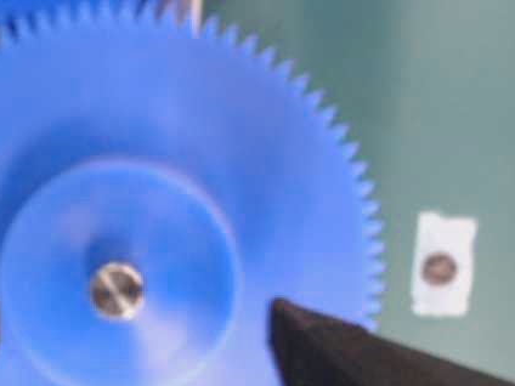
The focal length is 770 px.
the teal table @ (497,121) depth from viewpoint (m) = 0.23
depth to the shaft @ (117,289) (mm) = 159
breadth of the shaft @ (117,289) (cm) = 1
